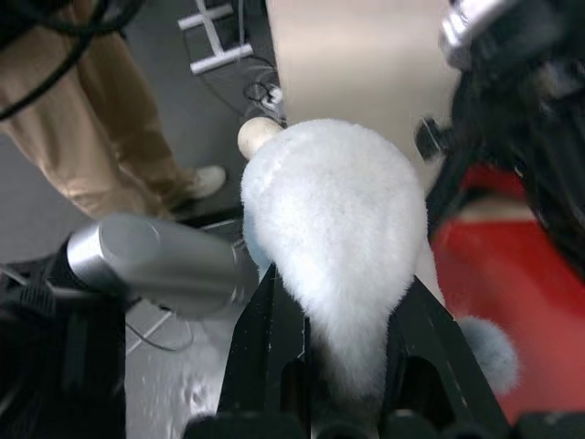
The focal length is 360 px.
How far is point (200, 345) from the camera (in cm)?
98.9
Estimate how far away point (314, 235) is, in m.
0.065
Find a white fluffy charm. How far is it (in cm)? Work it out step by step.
Position in the image: (334, 196)
Opposite edges: (316, 120), (370, 404)
Apparent size = sqrt((370 - 316)^2 + (404 - 120)^2) = 289 px
Physical size ≈ 5.6 cm
Distance from the camera = focal length * physical size / apparent size = 360 * 5.6 / 289 = 7.0 cm
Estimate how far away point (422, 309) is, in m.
0.068
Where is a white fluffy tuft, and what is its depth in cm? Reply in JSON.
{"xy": [492, 347], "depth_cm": 7.7}
